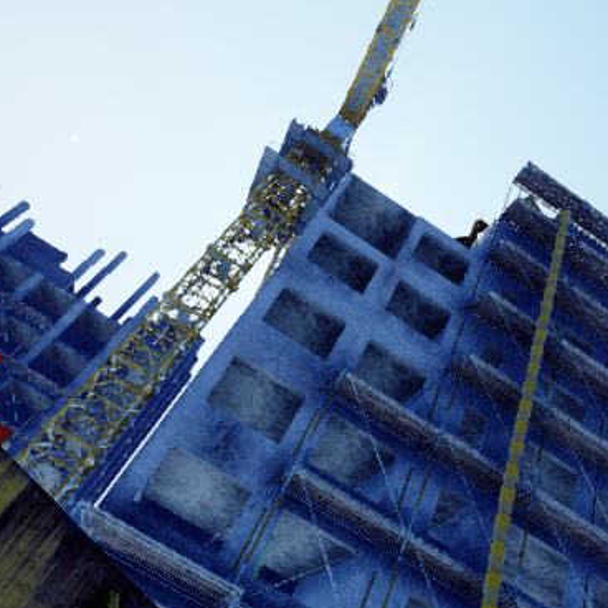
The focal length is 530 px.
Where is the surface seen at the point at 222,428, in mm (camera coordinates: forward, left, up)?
(16933, 2584, -4090)

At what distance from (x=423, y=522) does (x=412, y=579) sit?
6.48 feet

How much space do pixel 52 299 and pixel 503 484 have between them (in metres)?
41.3

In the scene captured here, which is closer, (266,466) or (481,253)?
(266,466)

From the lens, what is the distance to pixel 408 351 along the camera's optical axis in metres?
21.6

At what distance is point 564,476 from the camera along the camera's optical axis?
22.4 meters

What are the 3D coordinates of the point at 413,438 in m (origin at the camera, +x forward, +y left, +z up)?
(18.71, -4.08, -4.99)

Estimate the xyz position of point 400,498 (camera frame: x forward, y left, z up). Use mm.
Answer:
(17298, -3355, -6712)

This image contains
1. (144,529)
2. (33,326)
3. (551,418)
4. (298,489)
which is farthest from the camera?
(33,326)

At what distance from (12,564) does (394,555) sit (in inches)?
688

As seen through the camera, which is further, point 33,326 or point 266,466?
point 33,326

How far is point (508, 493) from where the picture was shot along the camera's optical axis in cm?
1623

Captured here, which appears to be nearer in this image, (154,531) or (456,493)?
(154,531)

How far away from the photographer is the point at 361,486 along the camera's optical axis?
22.1m

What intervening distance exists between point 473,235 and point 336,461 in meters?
15.5

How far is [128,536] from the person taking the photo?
1216cm

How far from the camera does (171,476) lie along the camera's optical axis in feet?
64.2

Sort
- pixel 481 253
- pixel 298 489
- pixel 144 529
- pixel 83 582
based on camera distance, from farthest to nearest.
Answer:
pixel 481 253 > pixel 298 489 > pixel 144 529 > pixel 83 582

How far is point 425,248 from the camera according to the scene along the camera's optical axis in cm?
2784

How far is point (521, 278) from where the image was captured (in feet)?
87.0

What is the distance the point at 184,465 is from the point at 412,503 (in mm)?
8091

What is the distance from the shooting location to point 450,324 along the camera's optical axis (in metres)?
23.4

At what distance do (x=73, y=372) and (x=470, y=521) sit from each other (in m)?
36.8
